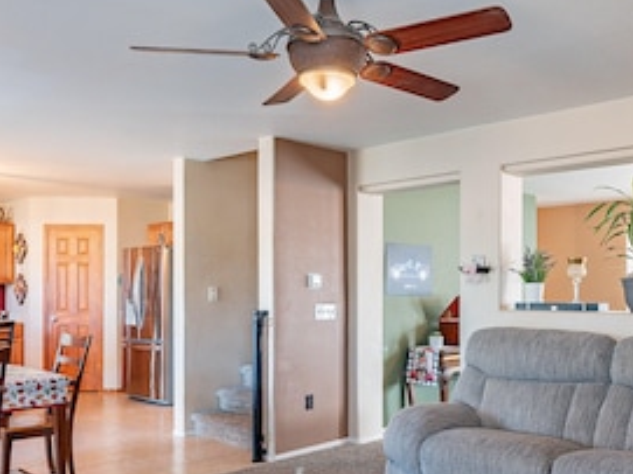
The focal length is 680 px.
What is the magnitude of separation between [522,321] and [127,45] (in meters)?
2.93

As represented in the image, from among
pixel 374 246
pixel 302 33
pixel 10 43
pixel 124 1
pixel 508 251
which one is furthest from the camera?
pixel 374 246

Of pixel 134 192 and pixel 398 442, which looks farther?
pixel 134 192

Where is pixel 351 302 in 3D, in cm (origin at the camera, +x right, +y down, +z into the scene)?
(32, 56, 566)

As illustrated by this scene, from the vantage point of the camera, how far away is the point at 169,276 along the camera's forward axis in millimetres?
7501

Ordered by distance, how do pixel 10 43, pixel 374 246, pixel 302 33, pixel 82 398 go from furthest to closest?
pixel 82 398
pixel 374 246
pixel 10 43
pixel 302 33

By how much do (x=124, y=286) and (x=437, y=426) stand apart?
5265 millimetres

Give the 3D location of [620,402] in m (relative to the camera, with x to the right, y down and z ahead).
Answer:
(1.66, 0.91, 3.49)

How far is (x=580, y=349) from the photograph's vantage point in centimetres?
377

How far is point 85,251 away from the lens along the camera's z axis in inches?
343

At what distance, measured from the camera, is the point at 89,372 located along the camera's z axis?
848 cm

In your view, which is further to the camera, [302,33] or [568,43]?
[568,43]

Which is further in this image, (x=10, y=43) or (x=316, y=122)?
(x=316, y=122)

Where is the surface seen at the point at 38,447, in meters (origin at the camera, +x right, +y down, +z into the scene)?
(-2.20, 1.71, 5.62)

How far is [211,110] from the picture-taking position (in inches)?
177

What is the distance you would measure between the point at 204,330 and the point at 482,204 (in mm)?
2928

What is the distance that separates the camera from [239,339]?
6587 mm

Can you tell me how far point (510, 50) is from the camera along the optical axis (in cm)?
321

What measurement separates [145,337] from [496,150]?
15.6 ft

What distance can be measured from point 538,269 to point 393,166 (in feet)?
4.82

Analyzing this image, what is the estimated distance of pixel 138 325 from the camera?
7846 millimetres

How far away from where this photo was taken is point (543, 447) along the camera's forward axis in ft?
10.9

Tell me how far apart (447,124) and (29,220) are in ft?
19.5
